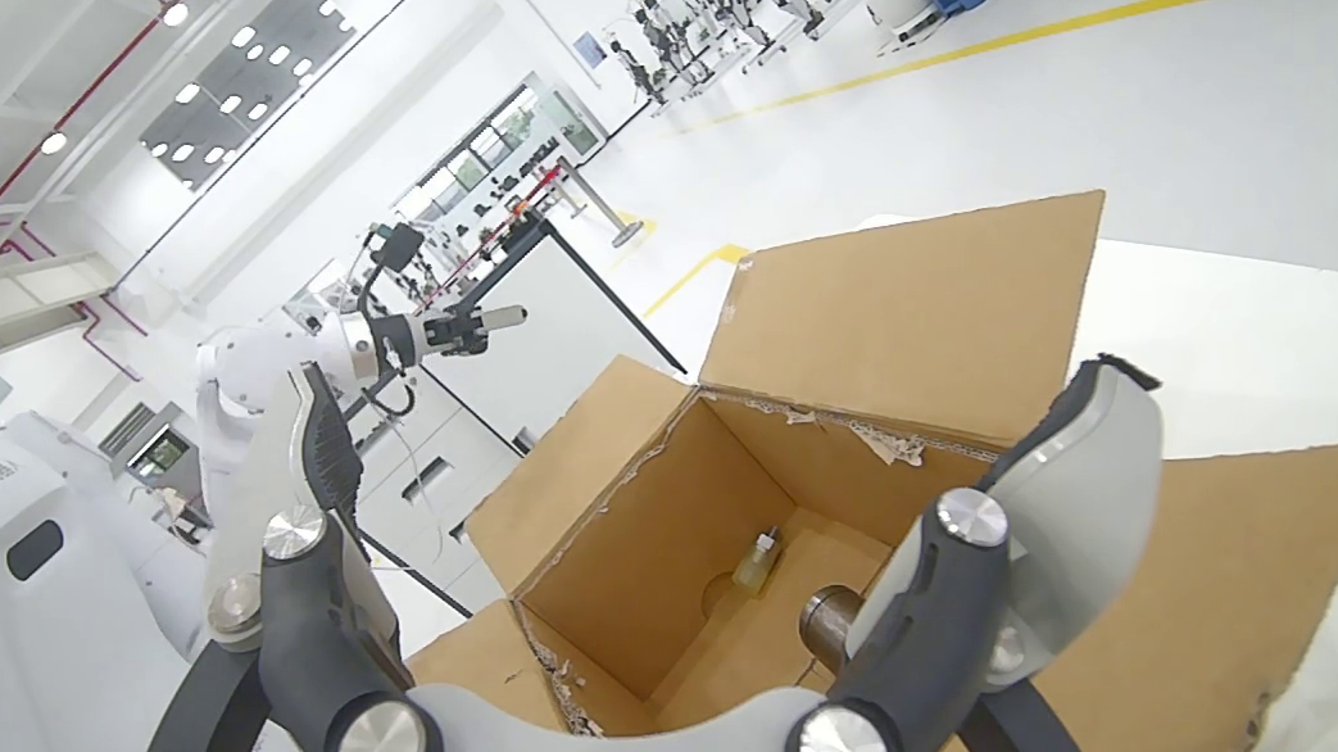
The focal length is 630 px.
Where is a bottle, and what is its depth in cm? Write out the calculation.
Location: (760, 560)
Opposite edges: (744, 589), (775, 528)
Apparent span = √((775 - 744)² + (589 - 528)²) = 68 px
Real span ≈ 5.5 cm
Depth = focal length · real span / apparent span = 630 · 5.5 / 68 = 51.0 cm
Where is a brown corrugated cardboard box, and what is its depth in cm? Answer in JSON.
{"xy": [869, 372], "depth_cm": 35.9}
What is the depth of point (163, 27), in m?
5.270
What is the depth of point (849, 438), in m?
0.388
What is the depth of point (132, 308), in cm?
557.0
